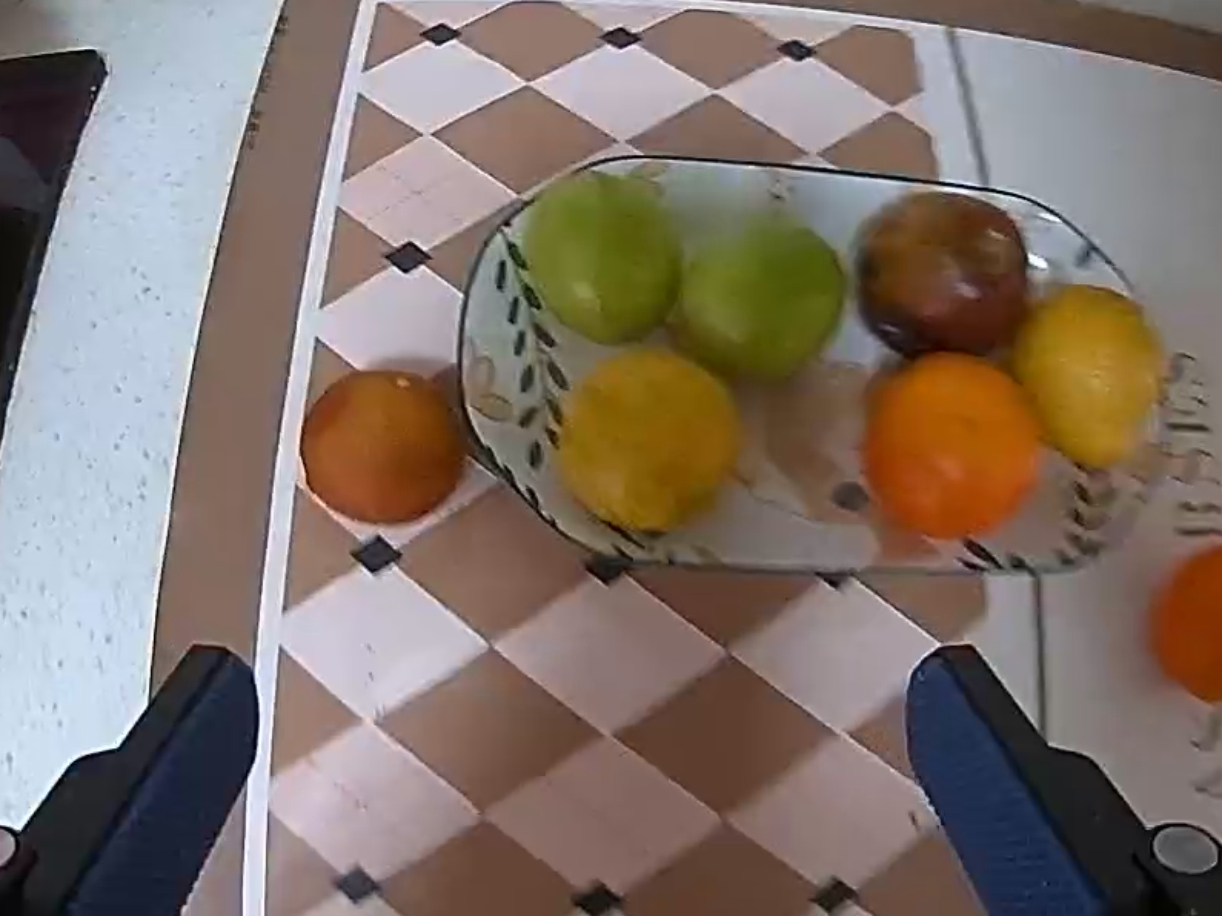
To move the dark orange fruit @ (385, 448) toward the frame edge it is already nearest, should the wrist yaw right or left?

right

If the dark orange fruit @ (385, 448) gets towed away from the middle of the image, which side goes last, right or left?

right

